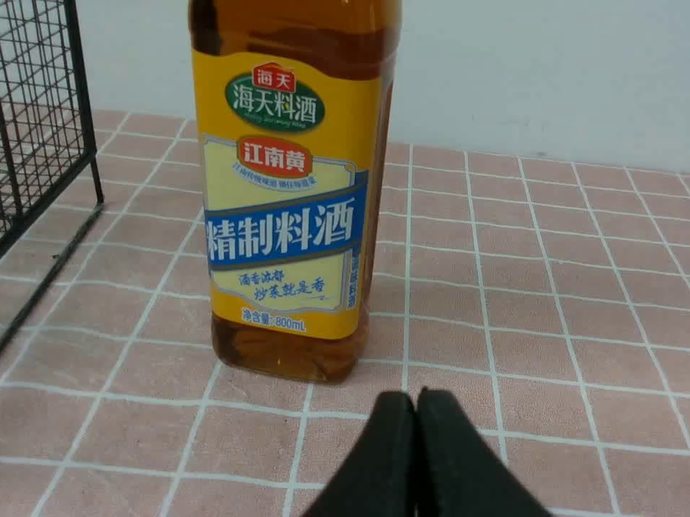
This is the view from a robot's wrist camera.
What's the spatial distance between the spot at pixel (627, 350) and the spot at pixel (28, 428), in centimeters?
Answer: 32 centimeters
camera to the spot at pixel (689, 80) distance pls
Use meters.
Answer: 0.56 meters
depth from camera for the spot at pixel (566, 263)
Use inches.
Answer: 18 inches
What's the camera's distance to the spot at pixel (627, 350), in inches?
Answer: 15 inches
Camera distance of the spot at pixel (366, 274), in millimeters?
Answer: 307 millimeters
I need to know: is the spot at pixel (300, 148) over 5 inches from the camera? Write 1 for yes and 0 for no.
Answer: 1
